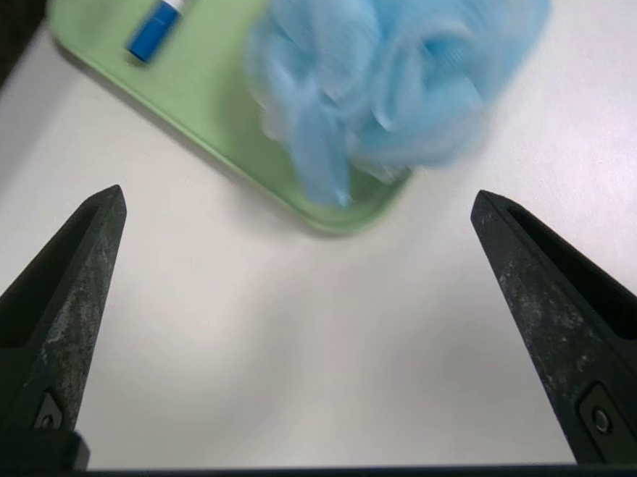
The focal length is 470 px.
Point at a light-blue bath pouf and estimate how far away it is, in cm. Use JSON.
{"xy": [390, 64], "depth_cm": 17.1}
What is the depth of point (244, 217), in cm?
28.3
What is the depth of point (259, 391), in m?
0.27
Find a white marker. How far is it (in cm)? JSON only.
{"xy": [172, 6], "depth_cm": 29.1}
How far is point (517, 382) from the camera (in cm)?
24.2
